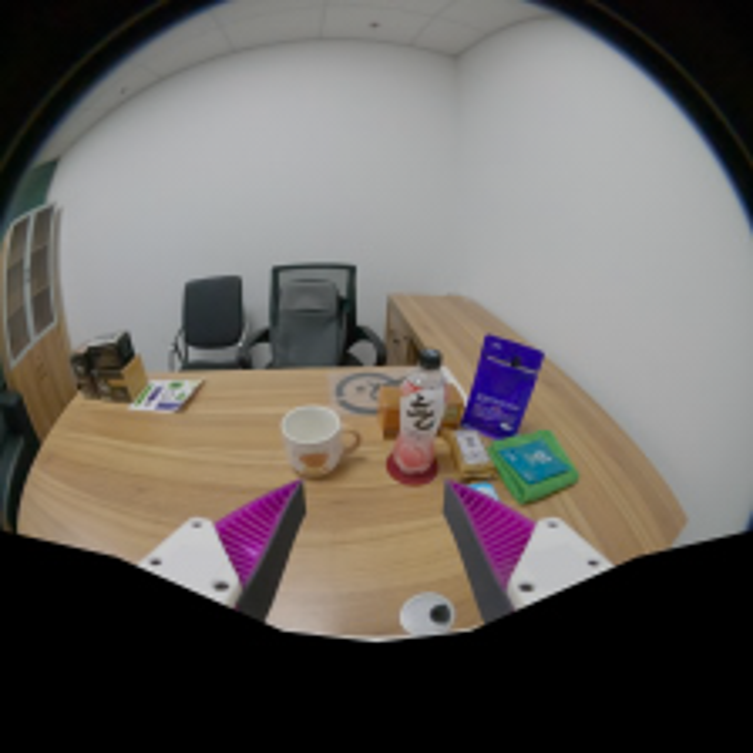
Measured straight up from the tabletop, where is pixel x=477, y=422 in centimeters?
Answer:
1.9 cm.
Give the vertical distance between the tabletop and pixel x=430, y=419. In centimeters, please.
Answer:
12.6 cm.
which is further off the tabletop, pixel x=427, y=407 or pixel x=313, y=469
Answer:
Pixel x=427, y=407.
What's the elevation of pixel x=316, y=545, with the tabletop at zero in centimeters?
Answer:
0.0 cm.
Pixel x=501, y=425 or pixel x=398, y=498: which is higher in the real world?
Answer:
Pixel x=501, y=425.
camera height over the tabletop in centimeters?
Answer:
37.6 cm.
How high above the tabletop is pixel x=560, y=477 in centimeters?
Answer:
2.4 cm.
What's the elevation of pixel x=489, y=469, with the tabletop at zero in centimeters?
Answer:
2.4 cm.
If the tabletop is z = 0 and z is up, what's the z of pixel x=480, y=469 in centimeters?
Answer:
2.7 cm.
